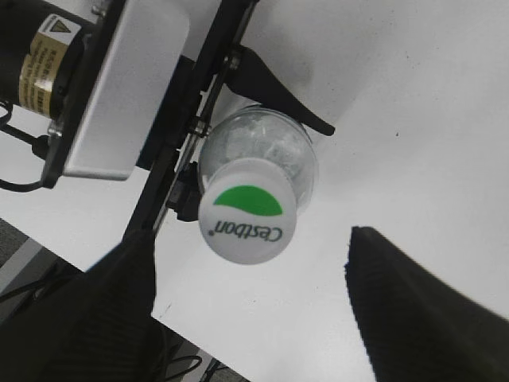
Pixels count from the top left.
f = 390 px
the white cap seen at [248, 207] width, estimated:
1 inch
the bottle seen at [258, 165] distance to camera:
5 inches
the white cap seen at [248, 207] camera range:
5 inches
